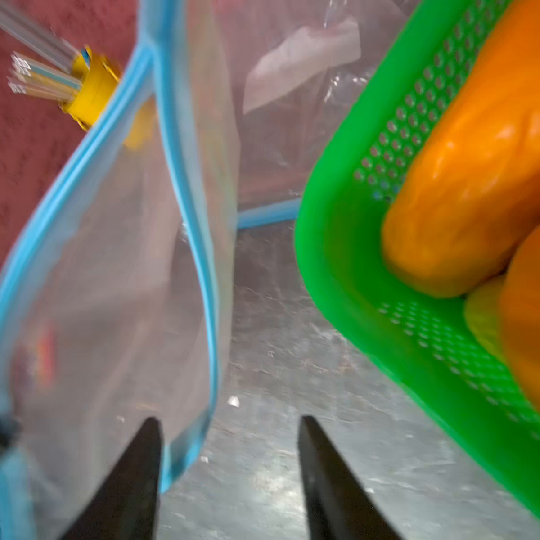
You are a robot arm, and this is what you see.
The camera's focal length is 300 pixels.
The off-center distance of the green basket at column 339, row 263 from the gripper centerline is 5.9 cm to the right.
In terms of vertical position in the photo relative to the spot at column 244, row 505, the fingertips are further up.
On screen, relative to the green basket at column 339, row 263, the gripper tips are lower.
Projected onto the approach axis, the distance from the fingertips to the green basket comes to 8.7 cm.
